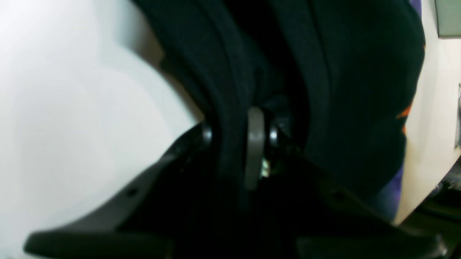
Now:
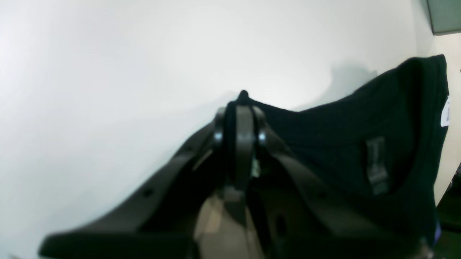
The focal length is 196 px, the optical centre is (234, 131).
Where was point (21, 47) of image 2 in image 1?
out of view
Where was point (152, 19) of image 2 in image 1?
out of view
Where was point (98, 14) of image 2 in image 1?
out of view
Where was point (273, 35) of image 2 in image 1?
out of view
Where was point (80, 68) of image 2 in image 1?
out of view
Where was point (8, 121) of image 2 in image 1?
out of view
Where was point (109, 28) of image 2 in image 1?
out of view
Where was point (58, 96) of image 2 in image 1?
out of view
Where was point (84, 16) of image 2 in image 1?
out of view
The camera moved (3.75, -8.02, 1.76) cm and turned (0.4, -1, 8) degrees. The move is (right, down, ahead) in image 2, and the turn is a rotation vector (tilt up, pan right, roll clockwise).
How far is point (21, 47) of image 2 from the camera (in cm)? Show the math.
Match in image 1: out of view, so can't triangulate
Estimated depth ≈ 8.6 cm
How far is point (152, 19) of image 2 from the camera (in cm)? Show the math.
Match in image 1: out of view, so can't triangulate
Estimated depth ≈ 11.4 cm
